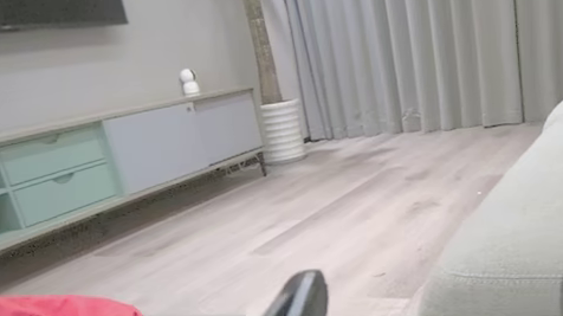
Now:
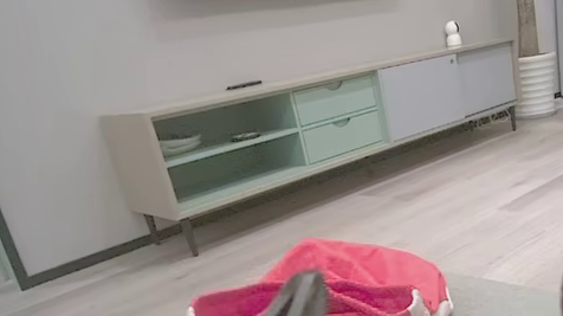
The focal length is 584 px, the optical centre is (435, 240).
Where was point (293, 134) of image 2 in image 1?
[2, 195]
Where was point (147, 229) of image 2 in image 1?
out of view
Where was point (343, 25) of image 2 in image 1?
[59, 74]
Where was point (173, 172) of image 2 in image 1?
out of view
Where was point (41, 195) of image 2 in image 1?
out of view
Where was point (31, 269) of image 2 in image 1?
out of view
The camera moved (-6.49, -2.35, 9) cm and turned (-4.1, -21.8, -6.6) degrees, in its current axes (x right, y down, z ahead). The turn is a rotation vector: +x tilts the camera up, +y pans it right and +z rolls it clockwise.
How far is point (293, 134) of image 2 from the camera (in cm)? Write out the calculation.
Same point in image 1: (2, 195)
Lens distortion: too large to triangulate
Depth by eye ≈ 229.3 cm
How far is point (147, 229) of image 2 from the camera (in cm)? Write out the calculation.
Same point in image 1: out of view, so can't triangulate
Depth by eye ≈ 226.4 cm
